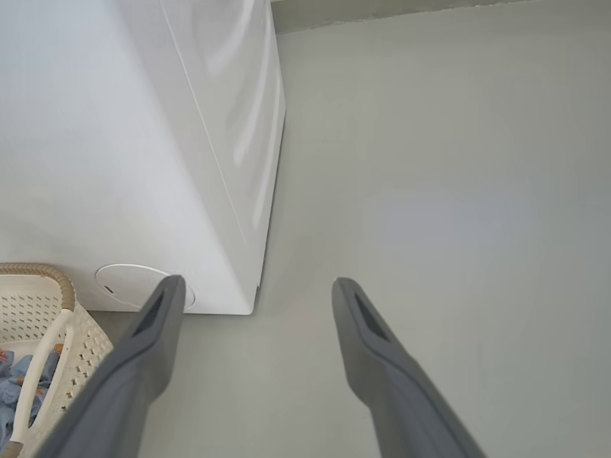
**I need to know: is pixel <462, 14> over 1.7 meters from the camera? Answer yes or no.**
no

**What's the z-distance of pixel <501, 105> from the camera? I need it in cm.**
Roughly 60.3 centimeters.

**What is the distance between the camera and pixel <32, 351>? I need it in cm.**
Roughly 42.4 centimeters.

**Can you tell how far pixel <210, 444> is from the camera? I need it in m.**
I'd estimate 0.349 meters.

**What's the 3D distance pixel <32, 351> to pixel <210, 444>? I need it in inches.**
The distance is about 10.7 inches.

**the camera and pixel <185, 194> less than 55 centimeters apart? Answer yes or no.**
yes

